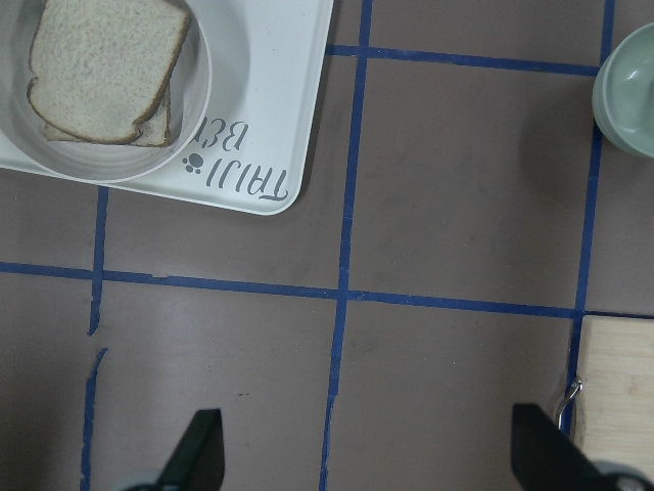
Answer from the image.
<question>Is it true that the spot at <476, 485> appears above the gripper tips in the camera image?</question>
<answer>nope</answer>
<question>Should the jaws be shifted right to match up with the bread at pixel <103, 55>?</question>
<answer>nope</answer>
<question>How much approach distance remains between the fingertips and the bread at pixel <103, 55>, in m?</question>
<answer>around 0.276 meters</answer>
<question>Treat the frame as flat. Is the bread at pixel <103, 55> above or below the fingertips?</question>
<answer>above</answer>
